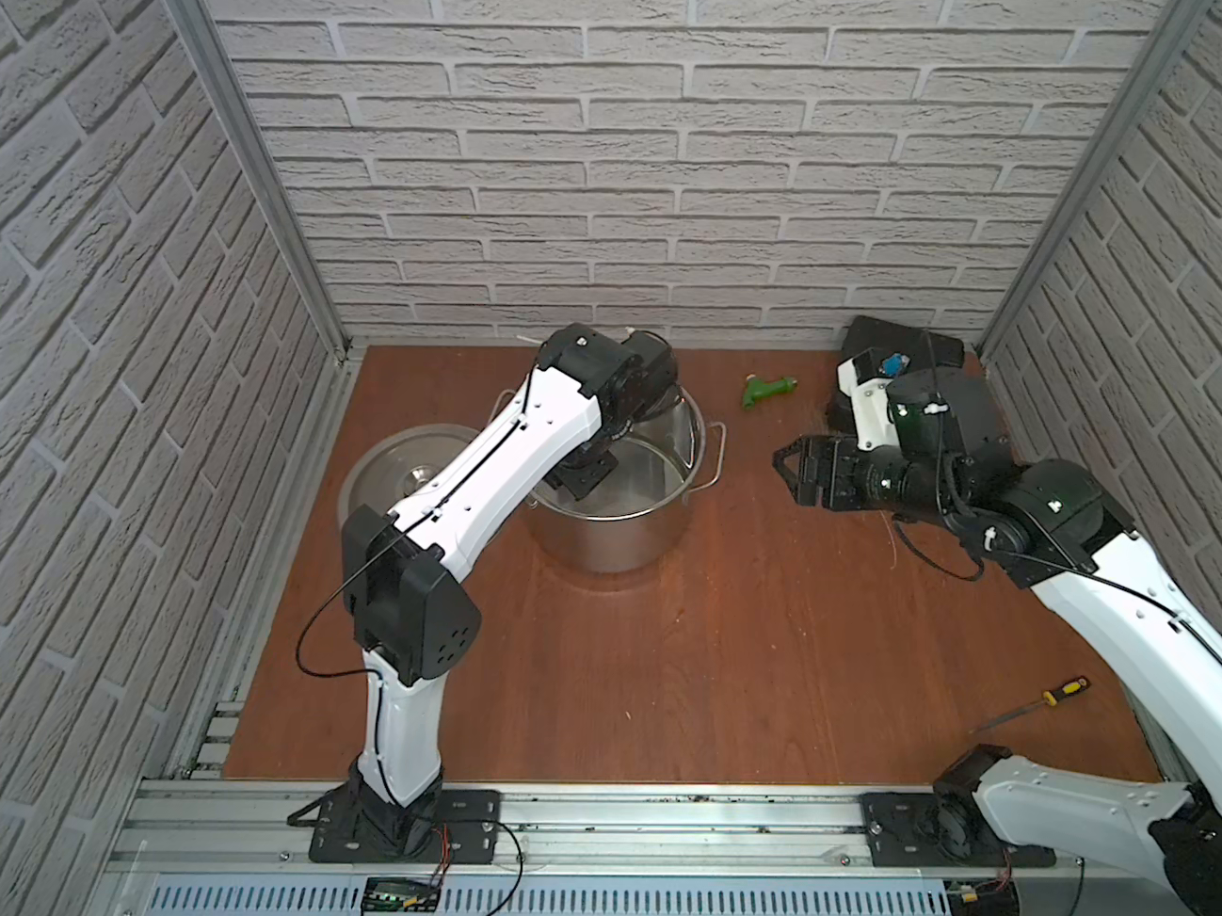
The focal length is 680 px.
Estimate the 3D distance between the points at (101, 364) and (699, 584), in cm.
74.6
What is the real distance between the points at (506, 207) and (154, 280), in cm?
47.4
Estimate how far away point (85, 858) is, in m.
0.701
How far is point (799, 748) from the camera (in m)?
0.815
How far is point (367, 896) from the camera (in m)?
0.729
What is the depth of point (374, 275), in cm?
115.8
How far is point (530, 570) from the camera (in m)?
0.956
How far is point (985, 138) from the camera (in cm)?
96.7
